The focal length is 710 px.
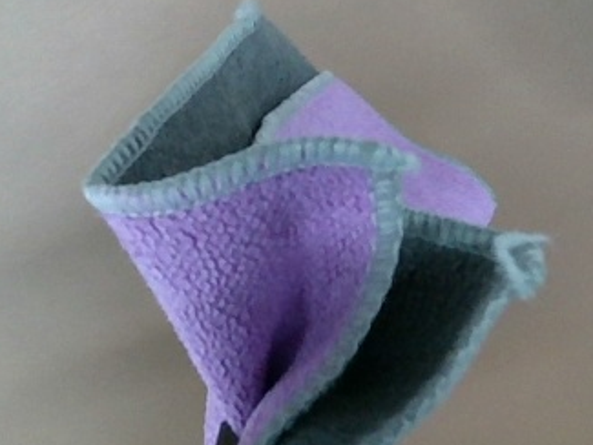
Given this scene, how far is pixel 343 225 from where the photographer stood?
0.127 meters

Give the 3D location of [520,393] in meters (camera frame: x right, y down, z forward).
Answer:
(0.155, 0.118, 0.489)

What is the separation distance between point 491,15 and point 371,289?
29.0 centimetres

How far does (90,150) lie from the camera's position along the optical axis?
1.529ft

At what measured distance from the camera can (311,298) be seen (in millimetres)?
138

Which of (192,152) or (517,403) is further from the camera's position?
(517,403)

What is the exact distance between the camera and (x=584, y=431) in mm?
494

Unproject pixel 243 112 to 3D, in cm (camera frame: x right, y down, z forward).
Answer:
(-1.2, -2.4, 15.6)

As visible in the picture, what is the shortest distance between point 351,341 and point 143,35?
335 mm

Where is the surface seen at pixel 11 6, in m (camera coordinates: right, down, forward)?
(-0.174, -0.132, 0.428)

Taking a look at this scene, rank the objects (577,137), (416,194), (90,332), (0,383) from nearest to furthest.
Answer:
(416,194) → (577,137) → (90,332) → (0,383)

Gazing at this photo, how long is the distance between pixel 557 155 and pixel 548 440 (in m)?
0.221

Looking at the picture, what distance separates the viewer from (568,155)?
40.3 centimetres

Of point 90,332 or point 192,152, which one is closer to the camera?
point 192,152

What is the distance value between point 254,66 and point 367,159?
49 millimetres

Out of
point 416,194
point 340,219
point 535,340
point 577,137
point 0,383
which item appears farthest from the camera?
point 0,383

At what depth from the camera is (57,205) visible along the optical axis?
49.3 cm

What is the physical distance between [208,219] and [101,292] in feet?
1.369

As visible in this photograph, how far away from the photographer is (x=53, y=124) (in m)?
0.463

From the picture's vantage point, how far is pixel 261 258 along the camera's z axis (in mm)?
133

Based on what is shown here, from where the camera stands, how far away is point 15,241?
51.6 cm

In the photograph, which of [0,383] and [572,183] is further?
[0,383]

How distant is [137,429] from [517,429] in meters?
0.299
